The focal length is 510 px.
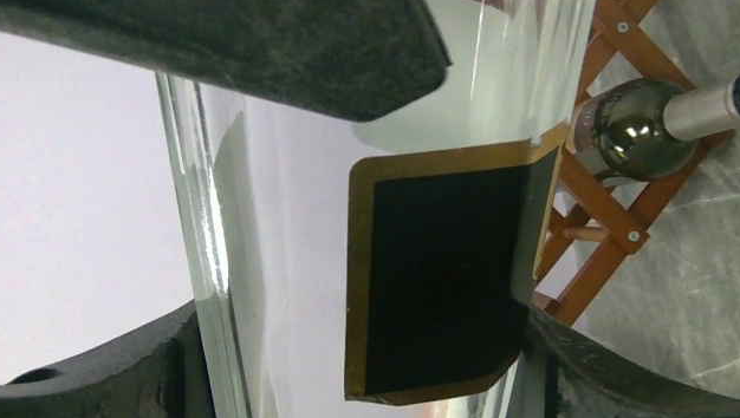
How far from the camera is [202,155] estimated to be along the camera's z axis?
0.260 feet

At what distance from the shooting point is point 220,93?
0.074 m

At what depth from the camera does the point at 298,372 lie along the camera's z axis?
0.297 ft

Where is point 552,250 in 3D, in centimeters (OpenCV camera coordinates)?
(17.4, 4.0, 47.6)

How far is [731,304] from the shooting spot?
380 millimetres

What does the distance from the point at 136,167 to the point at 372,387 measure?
0.580 meters

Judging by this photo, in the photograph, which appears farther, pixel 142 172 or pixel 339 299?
pixel 142 172

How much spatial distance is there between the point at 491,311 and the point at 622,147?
12.27 inches

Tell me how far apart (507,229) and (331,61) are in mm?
44

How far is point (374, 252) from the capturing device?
0.268 feet

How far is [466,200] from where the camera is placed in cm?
8.0

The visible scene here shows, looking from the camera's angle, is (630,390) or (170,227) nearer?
(630,390)

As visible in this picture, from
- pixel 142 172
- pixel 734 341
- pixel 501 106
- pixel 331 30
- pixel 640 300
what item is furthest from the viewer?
pixel 142 172

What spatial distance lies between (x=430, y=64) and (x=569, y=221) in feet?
1.497

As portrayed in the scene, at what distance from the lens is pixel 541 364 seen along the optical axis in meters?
0.085

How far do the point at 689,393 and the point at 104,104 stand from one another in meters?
0.639

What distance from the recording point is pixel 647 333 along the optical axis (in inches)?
19.52

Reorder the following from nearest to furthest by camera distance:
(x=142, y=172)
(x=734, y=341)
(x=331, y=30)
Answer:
(x=331, y=30) < (x=734, y=341) < (x=142, y=172)

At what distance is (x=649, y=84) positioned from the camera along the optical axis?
1.104 ft

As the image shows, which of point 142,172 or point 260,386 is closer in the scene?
point 260,386

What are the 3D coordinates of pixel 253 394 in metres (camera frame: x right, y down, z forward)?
(-0.021, 0.035, 0.094)

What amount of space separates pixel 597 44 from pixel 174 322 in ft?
1.220

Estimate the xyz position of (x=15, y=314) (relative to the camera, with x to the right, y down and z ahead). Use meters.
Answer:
(-0.396, 0.119, 0.581)
